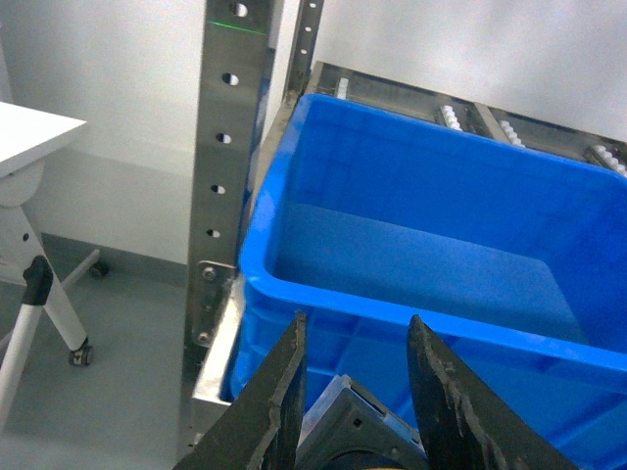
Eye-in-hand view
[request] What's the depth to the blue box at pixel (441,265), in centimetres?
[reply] Approximately 52.9 centimetres.
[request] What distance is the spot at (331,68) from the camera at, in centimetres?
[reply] Approximately 105.4 centimetres.
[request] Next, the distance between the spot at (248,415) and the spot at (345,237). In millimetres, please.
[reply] Approximately 460 millimetres.
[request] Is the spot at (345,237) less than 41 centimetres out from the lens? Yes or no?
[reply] No.
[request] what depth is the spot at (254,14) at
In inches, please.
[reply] Approximately 11.1 inches.
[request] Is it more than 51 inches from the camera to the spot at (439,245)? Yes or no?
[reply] No.
